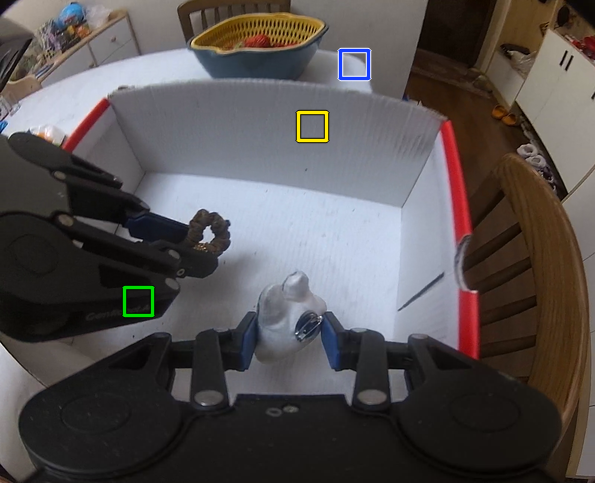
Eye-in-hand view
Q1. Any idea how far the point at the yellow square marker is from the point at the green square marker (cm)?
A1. I get 17 centimeters.

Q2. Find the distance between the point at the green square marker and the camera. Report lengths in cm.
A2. It's roughly 9 centimeters from the lens.

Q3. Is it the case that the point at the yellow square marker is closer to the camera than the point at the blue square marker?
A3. yes

